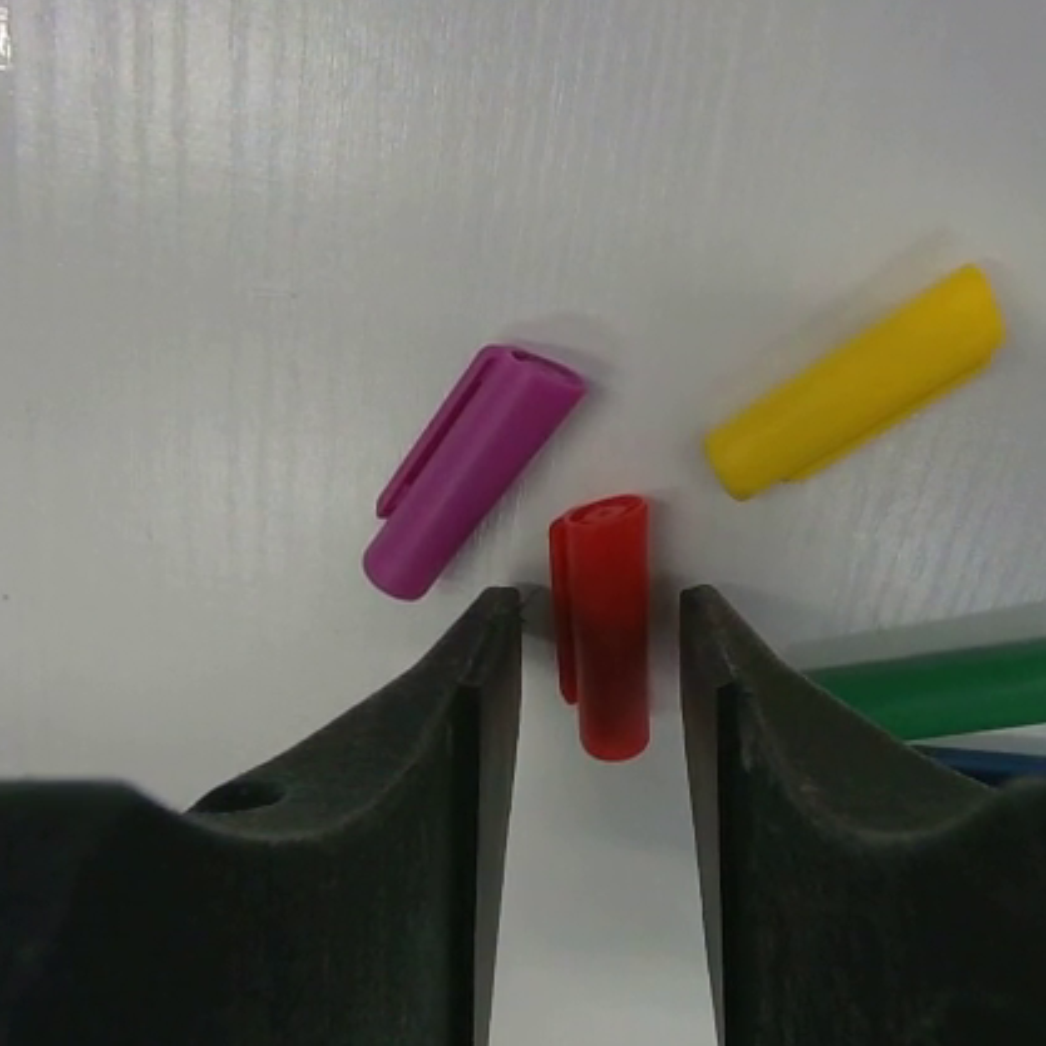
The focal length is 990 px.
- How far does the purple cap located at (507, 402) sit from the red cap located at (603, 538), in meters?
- approx. 0.023 meters
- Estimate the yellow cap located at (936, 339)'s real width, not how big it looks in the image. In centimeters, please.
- approx. 1.2 centimeters
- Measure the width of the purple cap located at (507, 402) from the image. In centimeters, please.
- approx. 1.4 centimeters
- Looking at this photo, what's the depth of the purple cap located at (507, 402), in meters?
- approx. 0.132 meters
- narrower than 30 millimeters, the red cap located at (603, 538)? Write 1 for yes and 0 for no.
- 1
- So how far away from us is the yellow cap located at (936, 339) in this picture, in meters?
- approx. 0.125 meters
